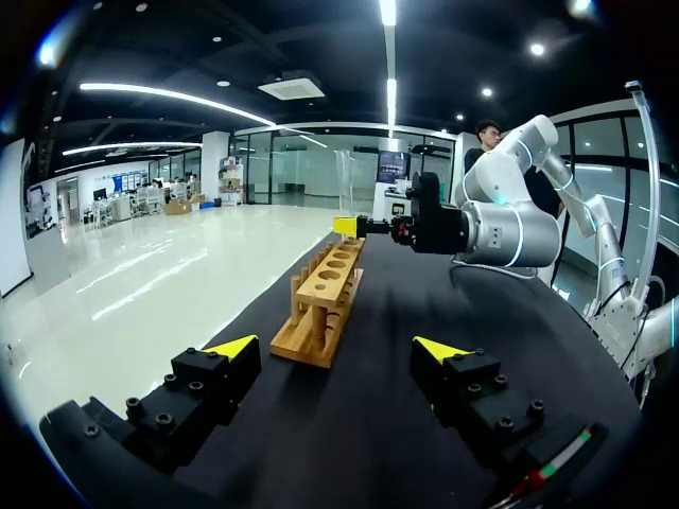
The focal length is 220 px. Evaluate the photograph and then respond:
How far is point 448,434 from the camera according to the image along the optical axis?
134 mm

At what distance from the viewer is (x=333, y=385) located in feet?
0.637

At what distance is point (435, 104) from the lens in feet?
10.273

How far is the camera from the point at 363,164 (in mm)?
5315

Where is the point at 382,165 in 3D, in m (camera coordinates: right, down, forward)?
(0.767, -1.878, 4.204)

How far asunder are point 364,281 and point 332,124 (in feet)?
18.648

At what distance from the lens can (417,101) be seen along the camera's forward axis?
317.1 centimetres

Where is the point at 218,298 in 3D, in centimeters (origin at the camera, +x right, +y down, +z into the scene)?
(-115.9, 36.4, 179.5)

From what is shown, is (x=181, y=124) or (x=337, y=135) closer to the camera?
(x=181, y=124)

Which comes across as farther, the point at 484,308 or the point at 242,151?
the point at 242,151

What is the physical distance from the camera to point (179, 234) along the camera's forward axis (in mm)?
3445

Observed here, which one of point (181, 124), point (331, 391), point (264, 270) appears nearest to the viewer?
point (331, 391)

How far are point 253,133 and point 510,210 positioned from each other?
263.70 inches

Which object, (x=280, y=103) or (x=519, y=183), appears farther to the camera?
(x=280, y=103)

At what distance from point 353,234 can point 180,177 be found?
761.0 cm

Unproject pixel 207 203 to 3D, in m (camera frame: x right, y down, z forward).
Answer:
(-3.860, -1.572, 5.311)

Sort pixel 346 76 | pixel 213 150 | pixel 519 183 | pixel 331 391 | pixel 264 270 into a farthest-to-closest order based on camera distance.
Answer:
pixel 213 150, pixel 346 76, pixel 264 270, pixel 519 183, pixel 331 391

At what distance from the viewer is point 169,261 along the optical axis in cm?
239.2

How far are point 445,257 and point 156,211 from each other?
7051 mm

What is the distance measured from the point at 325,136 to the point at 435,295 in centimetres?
590.7

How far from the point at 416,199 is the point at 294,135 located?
6.118m

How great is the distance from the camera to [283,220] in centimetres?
438.3

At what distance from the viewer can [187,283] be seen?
6.421 ft
